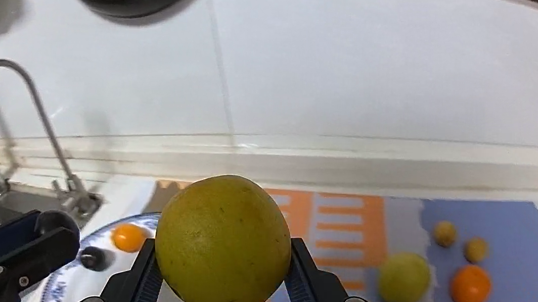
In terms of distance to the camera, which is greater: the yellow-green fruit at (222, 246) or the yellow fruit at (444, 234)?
The yellow fruit.
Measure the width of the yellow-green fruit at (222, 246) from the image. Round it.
5 cm.
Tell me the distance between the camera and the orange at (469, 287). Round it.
19 cm.
